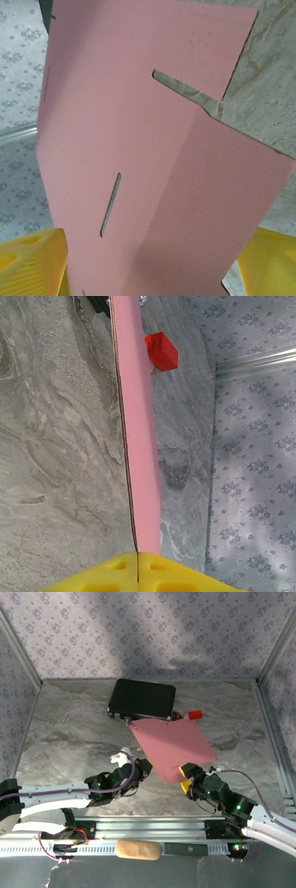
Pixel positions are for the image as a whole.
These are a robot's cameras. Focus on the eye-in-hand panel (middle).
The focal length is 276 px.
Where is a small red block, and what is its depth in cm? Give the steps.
Pixel: (161, 351)
Edges: (157, 332), (168, 370)
Size in the image = sqrt((168 - 157)**2 + (370 - 332)**2) = 40 px
True size ~ 6.1 cm
Depth = focal length * true size / size in the image = 276 * 6.1 / 40 = 42.1 cm
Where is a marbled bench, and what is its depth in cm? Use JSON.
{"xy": [10, 436], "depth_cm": 21.4}
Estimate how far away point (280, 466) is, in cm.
66.1
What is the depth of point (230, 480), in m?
0.71
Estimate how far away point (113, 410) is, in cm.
33.4
